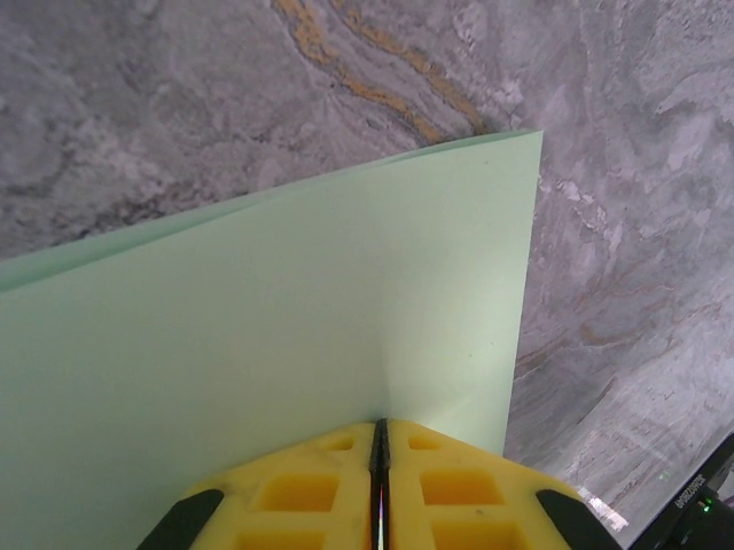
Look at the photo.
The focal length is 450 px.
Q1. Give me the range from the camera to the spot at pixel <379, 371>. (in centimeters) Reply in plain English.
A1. I'd say 8.4 centimeters.

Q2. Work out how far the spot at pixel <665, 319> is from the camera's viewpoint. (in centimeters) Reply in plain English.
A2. Roughly 17.6 centimeters.

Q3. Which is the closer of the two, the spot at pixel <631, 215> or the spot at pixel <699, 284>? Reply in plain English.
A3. Closer: the spot at pixel <631, 215>

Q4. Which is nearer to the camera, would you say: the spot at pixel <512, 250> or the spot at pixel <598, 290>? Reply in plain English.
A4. The closer one is the spot at pixel <512, 250>.

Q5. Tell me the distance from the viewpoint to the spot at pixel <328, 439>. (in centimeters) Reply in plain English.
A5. Somewhere near 7.9 centimeters.

